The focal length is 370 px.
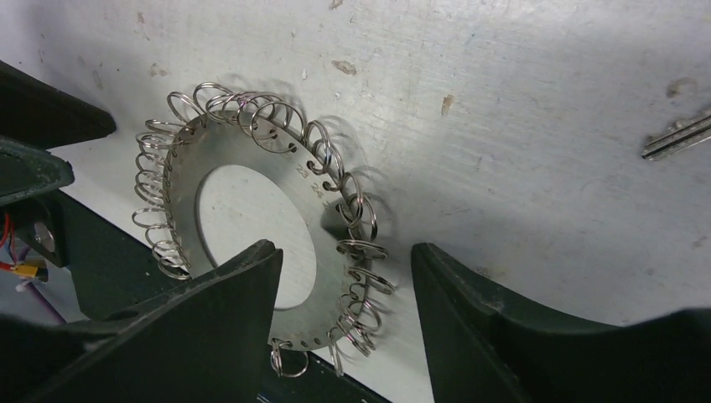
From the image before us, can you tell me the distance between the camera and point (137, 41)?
0.630 ft

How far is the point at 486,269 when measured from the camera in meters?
0.141

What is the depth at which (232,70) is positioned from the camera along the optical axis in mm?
168

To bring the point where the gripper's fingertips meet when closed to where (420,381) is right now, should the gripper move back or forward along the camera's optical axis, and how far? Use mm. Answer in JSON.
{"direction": "forward", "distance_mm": 28}

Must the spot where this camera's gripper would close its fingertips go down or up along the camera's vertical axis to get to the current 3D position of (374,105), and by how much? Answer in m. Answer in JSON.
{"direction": "up", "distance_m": 0.055}

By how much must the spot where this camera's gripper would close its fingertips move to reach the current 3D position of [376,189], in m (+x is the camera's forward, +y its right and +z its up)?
(0.003, 0.013, 0.023)

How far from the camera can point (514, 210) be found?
0.419ft

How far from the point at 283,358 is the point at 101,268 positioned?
194mm

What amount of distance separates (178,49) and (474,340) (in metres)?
0.186

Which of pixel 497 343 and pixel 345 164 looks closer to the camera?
pixel 497 343

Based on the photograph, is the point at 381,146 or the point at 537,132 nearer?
the point at 537,132

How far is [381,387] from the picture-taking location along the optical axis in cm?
19.2

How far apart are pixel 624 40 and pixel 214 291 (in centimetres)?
12.6

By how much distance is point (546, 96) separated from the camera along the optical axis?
0.111 m

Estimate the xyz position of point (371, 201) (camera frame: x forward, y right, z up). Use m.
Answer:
(0.156, 0.008, 0.000)

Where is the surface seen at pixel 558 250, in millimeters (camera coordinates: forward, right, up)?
(125, 71, -17)

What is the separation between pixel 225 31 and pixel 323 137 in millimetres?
66

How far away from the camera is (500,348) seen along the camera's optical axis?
6.1 centimetres

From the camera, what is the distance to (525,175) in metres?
0.122

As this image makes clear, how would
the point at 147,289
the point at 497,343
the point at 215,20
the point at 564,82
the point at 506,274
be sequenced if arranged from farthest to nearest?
the point at 147,289 > the point at 215,20 > the point at 506,274 > the point at 564,82 > the point at 497,343

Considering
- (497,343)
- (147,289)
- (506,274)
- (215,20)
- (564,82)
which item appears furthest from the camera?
(147,289)

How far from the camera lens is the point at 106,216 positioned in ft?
0.899

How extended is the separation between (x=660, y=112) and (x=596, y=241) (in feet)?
0.139

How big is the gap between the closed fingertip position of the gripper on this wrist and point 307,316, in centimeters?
7.1

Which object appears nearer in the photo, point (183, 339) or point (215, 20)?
point (183, 339)

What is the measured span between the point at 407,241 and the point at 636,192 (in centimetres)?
8.0

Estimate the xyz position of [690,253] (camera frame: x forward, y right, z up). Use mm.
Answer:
(107, 100, -15)
